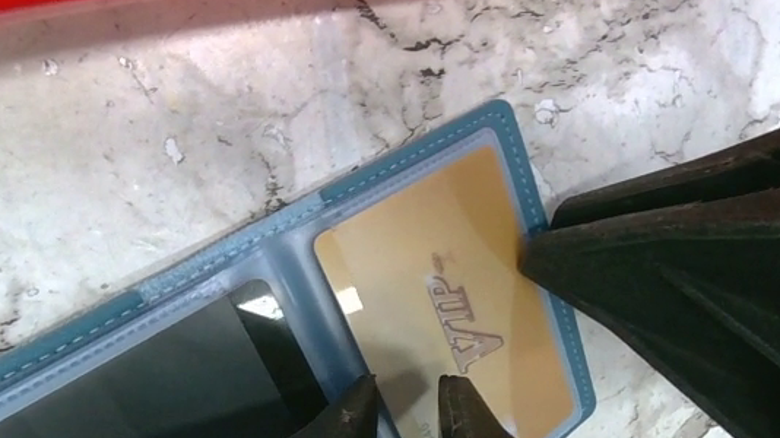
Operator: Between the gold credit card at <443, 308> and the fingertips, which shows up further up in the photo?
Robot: The gold credit card at <443, 308>
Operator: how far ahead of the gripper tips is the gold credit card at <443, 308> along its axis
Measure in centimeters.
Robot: About 2.4 cm
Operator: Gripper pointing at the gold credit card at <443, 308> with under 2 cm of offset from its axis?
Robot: Yes
